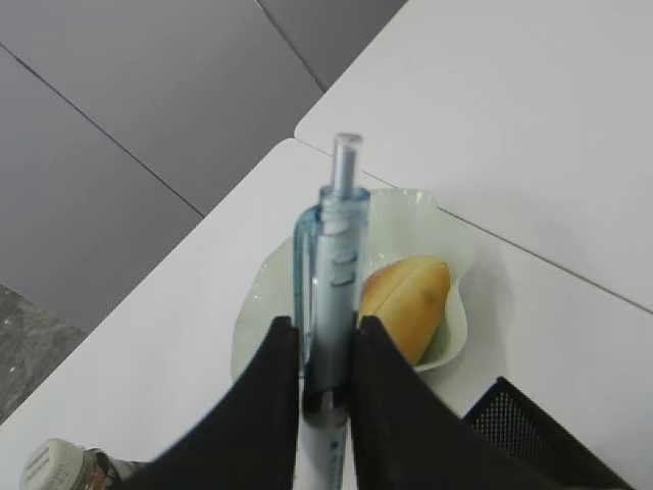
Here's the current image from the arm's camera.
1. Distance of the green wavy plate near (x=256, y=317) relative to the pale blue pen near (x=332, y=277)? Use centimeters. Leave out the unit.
36.3
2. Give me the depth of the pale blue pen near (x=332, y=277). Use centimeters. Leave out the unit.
10.4
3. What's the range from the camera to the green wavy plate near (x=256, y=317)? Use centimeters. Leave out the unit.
45.4
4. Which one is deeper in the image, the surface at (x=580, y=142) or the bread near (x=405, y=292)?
surface at (x=580, y=142)
